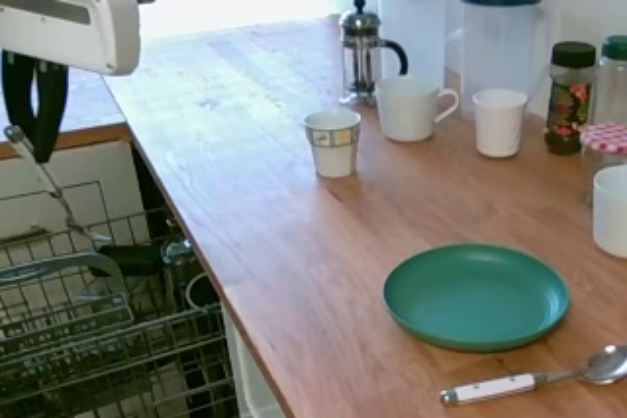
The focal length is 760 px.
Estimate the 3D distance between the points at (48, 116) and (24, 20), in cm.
8.7
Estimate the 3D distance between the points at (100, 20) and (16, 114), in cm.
14.2
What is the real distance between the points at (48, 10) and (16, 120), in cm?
11.2
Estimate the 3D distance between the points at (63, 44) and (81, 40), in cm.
2.0
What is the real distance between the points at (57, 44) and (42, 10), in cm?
3.1
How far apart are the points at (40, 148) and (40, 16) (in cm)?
12.3
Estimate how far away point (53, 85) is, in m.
0.717
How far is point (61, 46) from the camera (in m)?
0.685
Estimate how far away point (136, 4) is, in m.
0.693
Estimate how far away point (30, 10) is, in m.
0.686
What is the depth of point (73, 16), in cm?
67.7
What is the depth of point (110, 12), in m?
0.661
